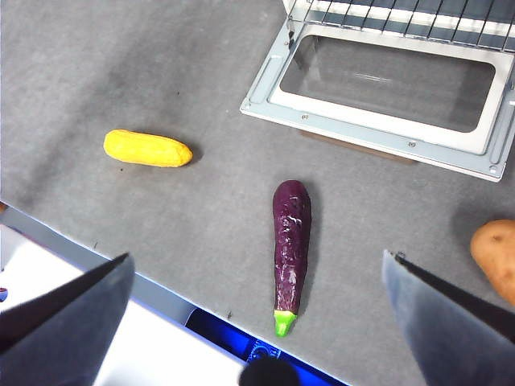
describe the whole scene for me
The camera looks down at a grey surface with a few food-like items spread apart on it, and a metal-framed door with a window and wire rack at the top right. A white surface and a bit of something blue show along the bottom left. Two dark, blurry gripper fingers come in from the lower left and right.
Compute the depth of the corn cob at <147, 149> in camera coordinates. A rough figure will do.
Around 19 inches.
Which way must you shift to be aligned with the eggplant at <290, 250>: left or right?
Right.
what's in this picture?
A grey surface with an eggplant, a yellow corn-like piece, part of a brownish-orange item at the right edge, and what looks like a toaster oven with its door open, with gripper fingers in the foreground.
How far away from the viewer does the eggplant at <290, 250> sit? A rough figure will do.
Around 15 inches.
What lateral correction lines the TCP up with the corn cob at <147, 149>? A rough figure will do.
Left by 6 inches.
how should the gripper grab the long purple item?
Close the fingers across its narrow width near the middle of its body, using gentle force.
